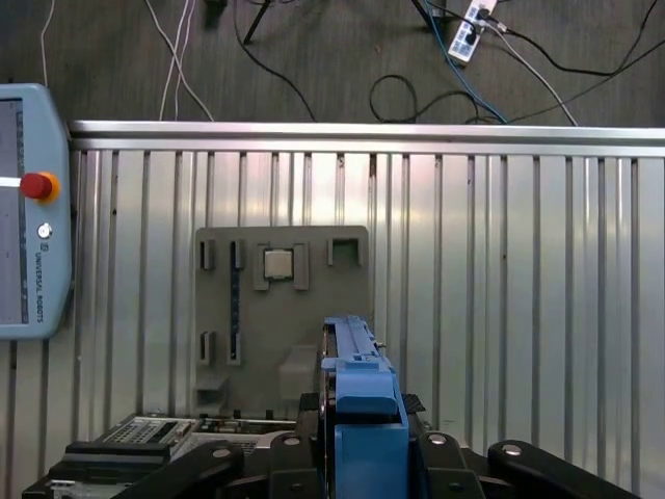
When the disk located at column 364, row 395 and the teach pendant located at column 25, row 218 are compared by camera distance, the farther is the teach pendant.
Measured from the camera, the small square chip located at column 277, row 264 is 48.4 cm away.
To fit around the small square chip located at column 277, row 264, the fingers should spread 3.3 cm.
The depth at the grey fixture plate located at column 280, row 311 is 49.0 cm.
